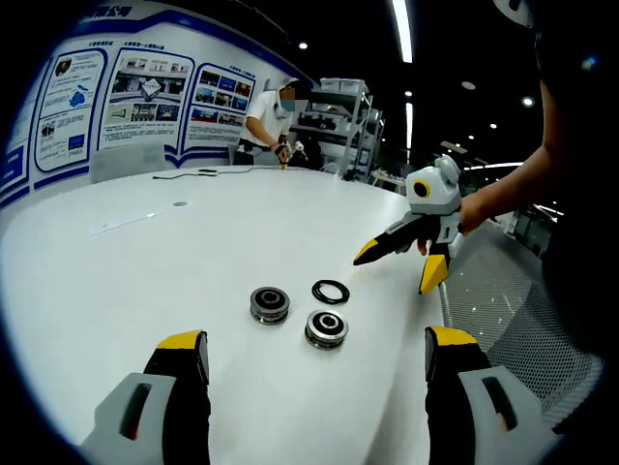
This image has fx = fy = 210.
Q1. Estimate depth: the spot at pixel [263, 332].
a: 13.6 inches b: 26.1 inches c: 7.1 inches
A1. c

Q2. Can you tell me which is farther away, the spot at pixel [360, 79] or the spot at pixel [276, 367]?
a: the spot at pixel [360, 79] b: the spot at pixel [276, 367]
A2. a

Q3. How distant is the spot at pixel [180, 98] from the spot at pixel [216, 243]?
a: 86.1 inches b: 201.2 inches c: 131.6 inches
A3. a

Q4. From the camera, how far is the spot at pixel [216, 243]?
a: 6.4 inches b: 3.4 inches c: 1.8 inches d: 12.3 inches
A4. d

Q5. Tell me if the spot at pixel [359, 97] is beyond 50 inches from the camera.
a: No b: Yes
A5. b

Q6. distance camera the spot at pixel [262, 283]
a: 16.4 inches b: 9.9 inches
A6. b

Q7. Estimate the distance that separates the spot at pixel [262, 283] and the spot at pixel [276, 367].
a: 2.2 inches b: 4.7 inches c: 10.3 inches
A7. b

Q8. Camera-to-spot at pixel [180, 98] range?
a: 7.7 inches b: 14.9 inches c: 28.7 inches d: 55.3 inches
A8. d

